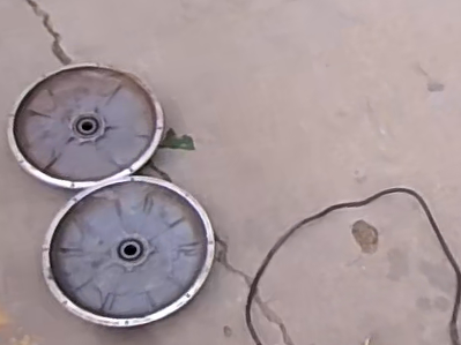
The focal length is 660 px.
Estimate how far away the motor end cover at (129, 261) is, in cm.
86.2
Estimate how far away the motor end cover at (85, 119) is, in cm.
96.0
